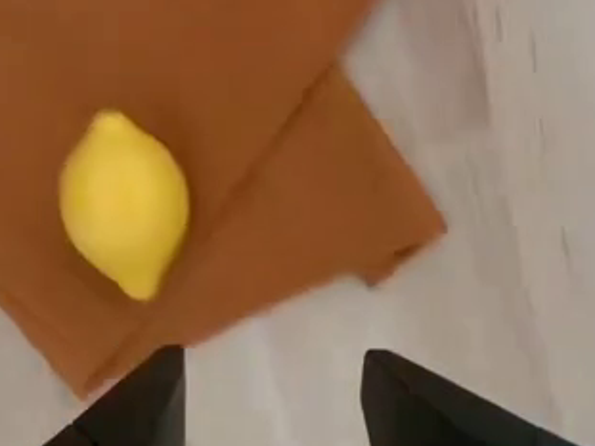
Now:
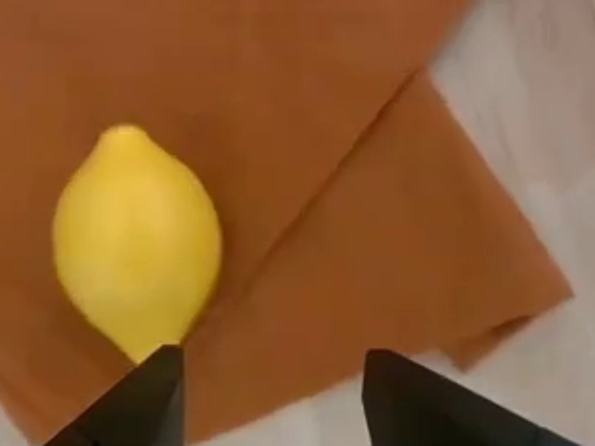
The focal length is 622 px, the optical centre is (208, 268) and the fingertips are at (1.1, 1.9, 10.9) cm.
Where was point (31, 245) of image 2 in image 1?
[38, 206]
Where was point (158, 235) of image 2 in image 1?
[142, 200]
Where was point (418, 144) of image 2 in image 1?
[334, 120]
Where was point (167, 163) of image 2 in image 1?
[145, 141]
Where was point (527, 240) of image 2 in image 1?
[414, 190]
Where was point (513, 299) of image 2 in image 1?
[407, 234]
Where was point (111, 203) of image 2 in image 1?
[104, 176]
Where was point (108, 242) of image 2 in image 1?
[104, 205]
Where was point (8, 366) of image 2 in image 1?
[29, 301]
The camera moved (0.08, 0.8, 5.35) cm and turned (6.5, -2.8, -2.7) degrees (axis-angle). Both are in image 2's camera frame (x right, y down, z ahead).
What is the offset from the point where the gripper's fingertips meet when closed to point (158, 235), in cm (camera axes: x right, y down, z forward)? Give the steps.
Match in image 1: (142, 200)
Lens distortion: small
Without the rotation = (142, 200) rotated by (-6.5, 2.8, 2.7) degrees = (175, 269)
Disparity in y = 269 - 235 = 34 px
Pixels from centre = 269 - 268 = 1 px
Depth = (focal length * move down - pixels from centre * move ahead) / disparity = (622 * 0.8 - 1 * 5.35) / 34 = (497.6 - 5.35) / 34 = 492.25 / 34 = 14.5 cm
Right of the camera = (x - centre x) * depth / focal length = (158 - 208) * 14.5 / 622 = -1.2 cm
Down from the camera = (y - centre y) * depth / focal length = (235 - 268) * 14.5 / 622 = -0.8 cm
From the fingertips = (right, down, depth) - fingertips = (-1.2, -0.8, 14.5) - (1.1, 1.9, 10.9) = (-2.3, -2.7, 3.6) cm
Between the fingers? no
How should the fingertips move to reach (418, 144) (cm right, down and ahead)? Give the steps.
Match in image 1: (334, 120)
Lens distortion: small
Without the rotation = (334, 120) rotated by (-6.5, 2.8, 2.7) degrees = (368, 198)
Disparity in y = 198 - 144 = 54 px
Pixels from centre = 198 - 268 = -70 px
Depth = (focal length * move down - pixels from centre * move ahead) / disparity = (622 * 0.8 - (-70) * 5.35) / 54 = (497.6 - (-374.5)) / 54 = 872.1 / 54 = 16.2 cm
Right of the camera = (x - centre x) * depth / focal length = (418 - 208) * 16.2 / 622 = 5.5 cm
Down from the camera = (y - centre y) * depth / focal length = (144 - 268) * 16.2 / 622 = -3.2 cm
From the fingertips = (right, down, depth) - fingertips = (5.5, -3.2, 16.2) - (1.1, 1.9, 10.9) = (4.4, -5.1, 5.3) cm
Between the fingers? no
